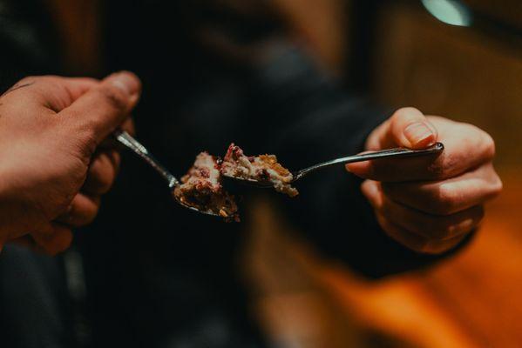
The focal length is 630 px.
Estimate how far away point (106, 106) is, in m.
0.404
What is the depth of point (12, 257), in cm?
53.6
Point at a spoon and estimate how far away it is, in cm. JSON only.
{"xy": [349, 160], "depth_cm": 38.0}
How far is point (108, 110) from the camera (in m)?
0.404
